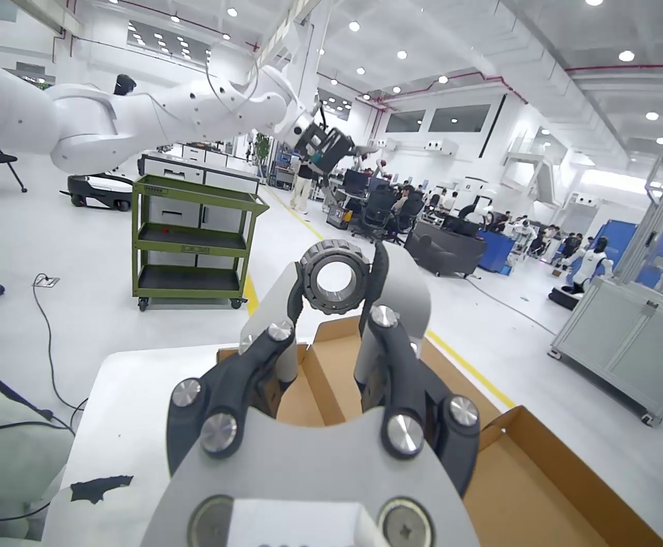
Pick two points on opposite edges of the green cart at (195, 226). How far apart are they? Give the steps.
Physical size ≈ 73.6 cm
Edges: (182, 297), (203, 184)
Apparent size = √((203 - 182)² + (297 - 184)²) = 115 px
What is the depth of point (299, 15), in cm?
393.3
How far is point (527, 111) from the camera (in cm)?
507.5
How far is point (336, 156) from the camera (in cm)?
42.2
